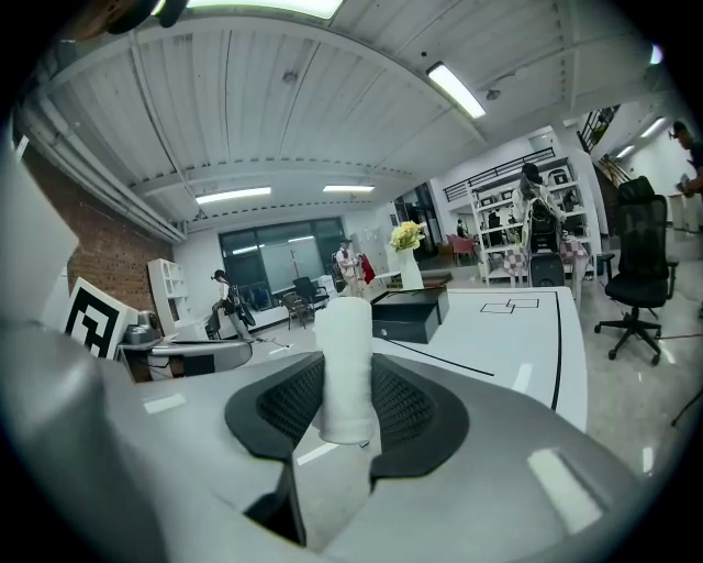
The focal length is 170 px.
How far away does the spot at [218, 262] sit from the point where this was shot? Measure in m.
=> 3.34 m
am i right that the box at pixel [408, 312] is further from camera than the spot at [221, 143]
Yes or no?
=> no
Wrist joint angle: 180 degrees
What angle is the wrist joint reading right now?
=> The wrist joint is reading 180 degrees.
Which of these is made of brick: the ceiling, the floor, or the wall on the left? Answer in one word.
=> Wall
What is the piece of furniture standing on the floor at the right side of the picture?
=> A black office chair
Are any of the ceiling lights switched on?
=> Yes, several of the ceiling lights are on.
